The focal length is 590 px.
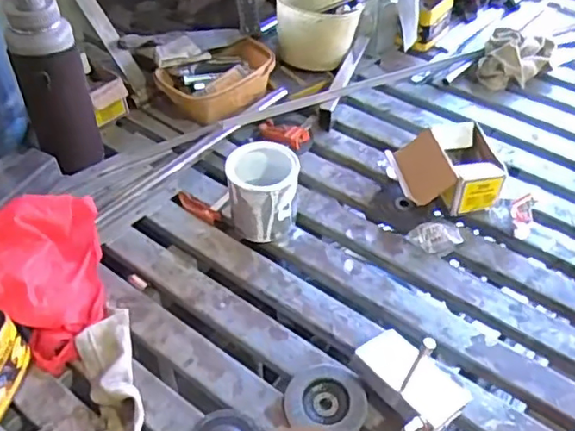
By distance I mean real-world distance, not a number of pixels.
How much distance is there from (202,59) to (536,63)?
62.9 cm

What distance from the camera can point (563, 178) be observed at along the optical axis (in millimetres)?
966

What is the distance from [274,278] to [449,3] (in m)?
0.72

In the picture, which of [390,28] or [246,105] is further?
[390,28]

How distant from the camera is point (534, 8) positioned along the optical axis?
4.349 feet

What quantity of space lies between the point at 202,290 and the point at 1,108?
434 millimetres

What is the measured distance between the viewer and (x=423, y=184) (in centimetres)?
88.5

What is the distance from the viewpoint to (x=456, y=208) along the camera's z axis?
0.89m

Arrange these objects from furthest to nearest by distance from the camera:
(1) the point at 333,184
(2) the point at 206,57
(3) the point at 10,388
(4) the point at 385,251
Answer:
(2) the point at 206,57 → (1) the point at 333,184 → (4) the point at 385,251 → (3) the point at 10,388

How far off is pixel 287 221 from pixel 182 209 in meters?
0.17

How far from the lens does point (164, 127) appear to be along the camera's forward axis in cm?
103.3

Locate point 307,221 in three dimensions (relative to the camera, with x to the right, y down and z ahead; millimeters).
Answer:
(30, 10, 893)

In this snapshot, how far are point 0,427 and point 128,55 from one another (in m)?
0.62

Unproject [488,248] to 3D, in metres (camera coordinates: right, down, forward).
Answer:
(0.289, 0.048, 0.849)

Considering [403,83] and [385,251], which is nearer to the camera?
[385,251]

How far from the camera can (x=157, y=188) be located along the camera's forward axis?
0.93m

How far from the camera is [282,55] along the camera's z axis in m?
1.11

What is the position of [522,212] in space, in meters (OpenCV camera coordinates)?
(0.349, -0.004, 0.875)

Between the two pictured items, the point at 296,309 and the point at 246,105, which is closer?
the point at 296,309

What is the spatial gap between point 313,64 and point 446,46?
34.8 cm

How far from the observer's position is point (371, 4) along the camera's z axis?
112.5cm

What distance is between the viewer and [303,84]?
1.11 meters

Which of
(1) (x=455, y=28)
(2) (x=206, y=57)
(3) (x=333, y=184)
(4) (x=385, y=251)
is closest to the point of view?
(4) (x=385, y=251)
